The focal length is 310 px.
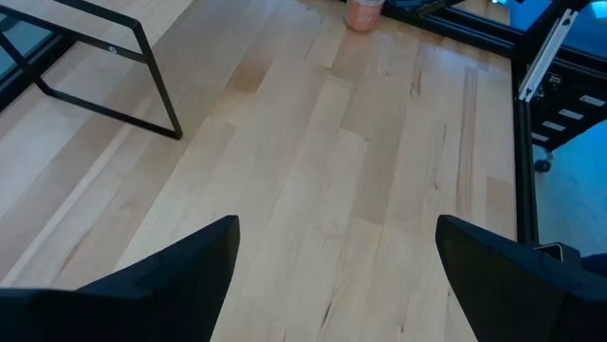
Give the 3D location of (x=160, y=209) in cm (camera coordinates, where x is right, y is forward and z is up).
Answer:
(-17.6, 37.0, -4.3)

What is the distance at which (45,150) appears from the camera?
15.07 inches

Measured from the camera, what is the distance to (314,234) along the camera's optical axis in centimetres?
38.4

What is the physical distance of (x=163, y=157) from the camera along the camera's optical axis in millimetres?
402

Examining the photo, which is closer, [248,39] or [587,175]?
[248,39]

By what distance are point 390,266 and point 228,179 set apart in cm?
23.3

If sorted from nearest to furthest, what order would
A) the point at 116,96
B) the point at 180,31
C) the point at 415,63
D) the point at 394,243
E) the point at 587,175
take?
1. the point at 394,243
2. the point at 116,96
3. the point at 180,31
4. the point at 415,63
5. the point at 587,175

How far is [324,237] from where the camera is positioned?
38.4 centimetres

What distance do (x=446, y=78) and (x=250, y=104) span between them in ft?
1.159

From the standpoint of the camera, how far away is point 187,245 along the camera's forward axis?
80 millimetres

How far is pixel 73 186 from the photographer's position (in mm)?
367

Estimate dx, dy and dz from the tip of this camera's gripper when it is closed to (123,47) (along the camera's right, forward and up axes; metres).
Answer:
(-0.184, 0.180, 0.140)

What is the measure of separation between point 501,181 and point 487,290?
459 mm

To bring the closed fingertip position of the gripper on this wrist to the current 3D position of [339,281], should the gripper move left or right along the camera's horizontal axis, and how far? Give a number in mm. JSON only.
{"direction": "right", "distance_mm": 29}

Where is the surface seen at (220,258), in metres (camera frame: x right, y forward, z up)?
(-0.025, 0.090, -0.025)

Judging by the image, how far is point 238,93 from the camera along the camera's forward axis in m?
0.468

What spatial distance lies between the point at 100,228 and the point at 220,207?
0.136 m

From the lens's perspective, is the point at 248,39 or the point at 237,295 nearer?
the point at 237,295

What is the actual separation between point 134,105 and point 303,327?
37.0cm

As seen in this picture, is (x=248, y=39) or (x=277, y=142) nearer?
(x=277, y=142)

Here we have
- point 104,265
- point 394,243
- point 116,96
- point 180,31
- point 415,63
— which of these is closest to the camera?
point 104,265

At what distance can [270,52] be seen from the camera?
51.7 cm

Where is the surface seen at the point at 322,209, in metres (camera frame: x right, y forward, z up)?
(0.022, 0.401, -0.046)

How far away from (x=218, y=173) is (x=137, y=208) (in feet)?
0.339

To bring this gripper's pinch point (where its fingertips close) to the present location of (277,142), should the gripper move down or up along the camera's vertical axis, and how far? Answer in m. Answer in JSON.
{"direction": "up", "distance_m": 0.065}

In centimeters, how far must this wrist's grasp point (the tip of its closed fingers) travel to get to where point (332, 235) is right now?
28.3

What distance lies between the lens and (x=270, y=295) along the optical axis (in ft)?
1.129
